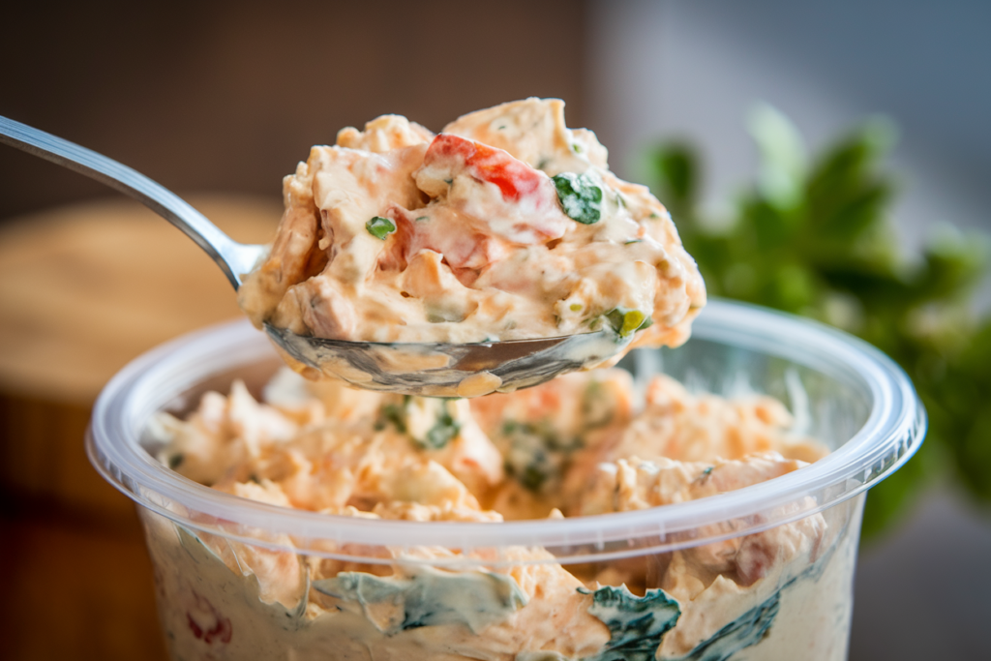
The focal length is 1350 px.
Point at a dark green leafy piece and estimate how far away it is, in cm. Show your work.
Pixel: (432, 597)
Opposite edges: (314, 585), (525, 602)
Apparent size = √((525 - 314)² + (602 - 585)²) = 212 px
Physical size ≈ 2.8 cm
Depth = focal length × physical size / apparent size = 1350 × 2.8 / 212 = 17.8 cm
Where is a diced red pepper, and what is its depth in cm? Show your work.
Pixel: (486, 165)
Opposite edges: (432, 141), (538, 187)
Apparent size = √((538 - 432)² + (187 - 141)²) = 116 px
Physical size ≈ 1.6 cm
Depth = focal length × physical size / apparent size = 1350 × 1.6 / 116 = 18.6 cm
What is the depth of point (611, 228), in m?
0.190
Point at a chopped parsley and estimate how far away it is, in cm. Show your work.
Pixel: (419, 419)
Opposite edges: (378, 412), (460, 428)
Apparent size = √((460 - 378)² + (428 - 412)²) = 84 px
Physical size ≈ 1.4 cm
Depth = focal length × physical size / apparent size = 1350 × 1.4 / 84 = 22.5 cm
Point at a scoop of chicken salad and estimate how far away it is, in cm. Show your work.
Pixel: (471, 237)
Opposite edges: (278, 233), (690, 256)
Apparent size = √((690 - 278)² + (256 - 233)²) = 413 px
Physical size ≈ 5.8 cm
Depth = focal length × physical size / apparent size = 1350 × 5.8 / 413 = 19.0 cm
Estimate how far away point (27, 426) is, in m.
0.279
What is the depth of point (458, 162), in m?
0.187
